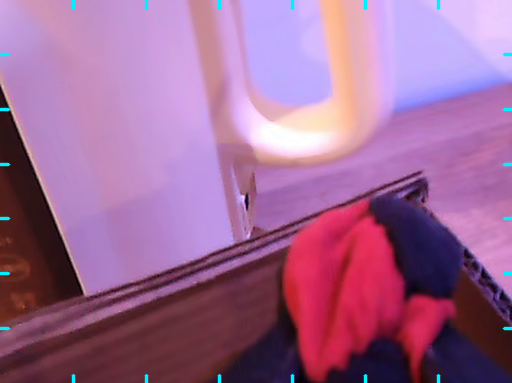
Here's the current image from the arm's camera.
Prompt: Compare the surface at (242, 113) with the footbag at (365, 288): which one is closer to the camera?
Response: The footbag at (365, 288)

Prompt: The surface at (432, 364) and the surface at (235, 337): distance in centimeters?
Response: About 10.0 centimetres

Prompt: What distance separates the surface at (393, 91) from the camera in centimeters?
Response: About 25.5 centimetres

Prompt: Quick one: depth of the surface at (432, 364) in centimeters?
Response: About 9.6 centimetres

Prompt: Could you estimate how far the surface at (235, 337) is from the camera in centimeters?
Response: About 19.0 centimetres

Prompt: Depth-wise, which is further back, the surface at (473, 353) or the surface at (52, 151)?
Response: The surface at (52, 151)

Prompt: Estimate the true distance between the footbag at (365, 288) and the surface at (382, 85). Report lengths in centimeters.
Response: About 16.6 centimetres

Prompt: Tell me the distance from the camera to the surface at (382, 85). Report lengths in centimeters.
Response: About 24.9 centimetres

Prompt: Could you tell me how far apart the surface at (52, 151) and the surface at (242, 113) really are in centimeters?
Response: About 7.7 centimetres

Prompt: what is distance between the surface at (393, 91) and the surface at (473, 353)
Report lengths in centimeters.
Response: About 17.1 centimetres

